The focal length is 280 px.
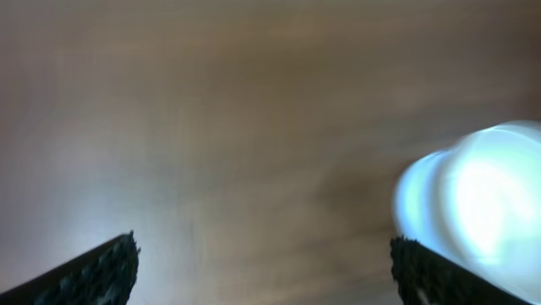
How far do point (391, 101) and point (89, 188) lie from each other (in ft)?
1.31

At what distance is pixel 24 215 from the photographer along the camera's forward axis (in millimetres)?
291

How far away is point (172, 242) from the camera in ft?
0.99

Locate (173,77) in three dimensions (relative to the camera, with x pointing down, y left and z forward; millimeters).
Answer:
(-100, 128, 359)

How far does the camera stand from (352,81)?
0.39 metres

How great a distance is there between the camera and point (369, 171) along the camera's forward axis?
1.155ft

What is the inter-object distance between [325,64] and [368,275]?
0.920 feet

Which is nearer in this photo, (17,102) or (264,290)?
(264,290)

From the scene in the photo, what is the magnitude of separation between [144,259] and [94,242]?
5.7cm

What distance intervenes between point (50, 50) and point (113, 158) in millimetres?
174

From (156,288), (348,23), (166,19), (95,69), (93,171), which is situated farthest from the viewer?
(348,23)

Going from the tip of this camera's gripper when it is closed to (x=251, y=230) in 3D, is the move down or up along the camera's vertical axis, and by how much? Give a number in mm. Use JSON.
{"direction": "down", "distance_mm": 54}

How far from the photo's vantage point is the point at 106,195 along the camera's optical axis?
0.31m

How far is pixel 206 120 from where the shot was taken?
1.137ft

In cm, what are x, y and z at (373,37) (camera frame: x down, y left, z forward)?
(-17.6, -15.5, 41.6)

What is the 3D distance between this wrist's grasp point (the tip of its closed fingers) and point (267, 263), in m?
0.23

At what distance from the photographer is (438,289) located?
74mm

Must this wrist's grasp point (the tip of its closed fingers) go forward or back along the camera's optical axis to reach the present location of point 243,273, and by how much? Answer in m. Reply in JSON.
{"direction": "forward", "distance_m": 0.205}

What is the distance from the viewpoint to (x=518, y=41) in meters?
0.45

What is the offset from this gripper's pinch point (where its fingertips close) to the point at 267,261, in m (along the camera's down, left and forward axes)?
(0.087, 0.004, 0.211)

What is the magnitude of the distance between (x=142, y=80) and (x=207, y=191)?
0.551 feet

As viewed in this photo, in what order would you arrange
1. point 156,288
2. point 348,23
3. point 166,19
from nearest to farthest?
point 156,288 → point 166,19 → point 348,23

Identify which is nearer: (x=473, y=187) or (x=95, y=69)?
(x=473, y=187)

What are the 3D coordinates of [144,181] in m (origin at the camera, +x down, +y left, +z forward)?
(0.032, 0.146, 0.316)

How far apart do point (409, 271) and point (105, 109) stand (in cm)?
36.3

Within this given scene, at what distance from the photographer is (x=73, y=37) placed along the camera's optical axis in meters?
0.36
